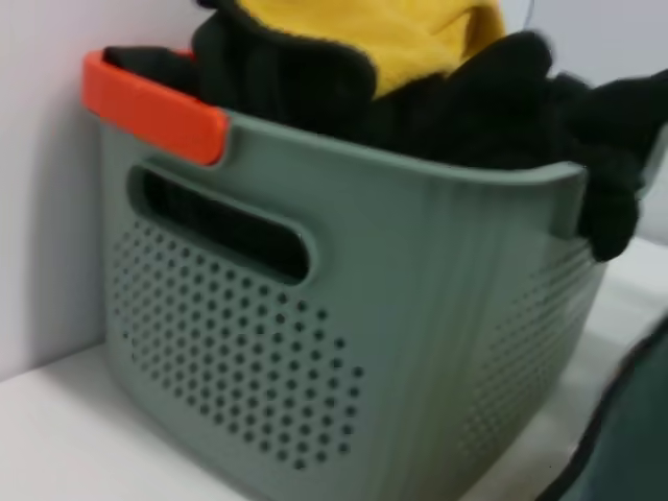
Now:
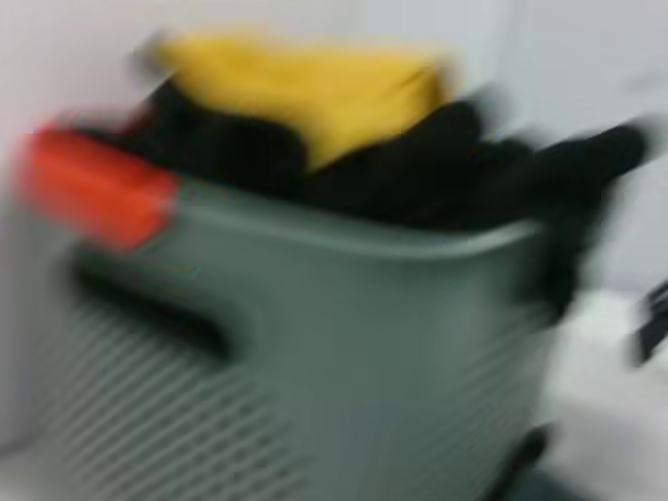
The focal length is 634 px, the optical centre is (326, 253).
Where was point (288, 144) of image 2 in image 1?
[353, 71]
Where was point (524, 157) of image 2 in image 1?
[576, 95]
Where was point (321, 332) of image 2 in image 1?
[382, 255]
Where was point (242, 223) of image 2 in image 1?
[311, 147]
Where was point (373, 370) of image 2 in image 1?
[429, 292]
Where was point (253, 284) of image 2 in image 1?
[318, 206]
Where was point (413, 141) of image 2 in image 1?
[478, 72]
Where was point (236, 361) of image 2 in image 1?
[301, 281]
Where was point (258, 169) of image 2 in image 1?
[321, 96]
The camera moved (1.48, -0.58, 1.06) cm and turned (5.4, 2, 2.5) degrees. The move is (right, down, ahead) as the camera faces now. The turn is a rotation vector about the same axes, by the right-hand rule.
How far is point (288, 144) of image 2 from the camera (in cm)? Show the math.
Match in image 1: (353, 71)
Lens distortion: small
With the camera's turn undone = (353, 71) rotated by (-5.4, -2, -2.5) degrees = (324, 134)
Disparity in x = 324 - 288 = 36 px
Pixels from centre = 324 - 326 = -2 px
Depth = (focal length * move right - pixels from centre * move ahead) / disparity = (634 * 1.48 - (-2) * 1.06) / 36 = (938.32 - (-2.12)) / 36 = 940.44 / 36 = 26.1 cm
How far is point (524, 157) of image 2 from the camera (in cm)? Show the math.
Match in image 1: (576, 95)
Lens distortion: small
With the camera's turn undone = (576, 95) rotated by (-5.4, -2, -2.5) degrees = (541, 149)
Disparity in x = 541 - 524 = 17 px
Pixels from centre = 541 - 326 = 215 px
Depth = (focal length * move right - pixels from centre * move ahead) / disparity = (634 * 1.48 - 215 * 1.06) / 17 = (938.32 - 227.9) / 17 = 710.42 / 17 = 41.8 cm
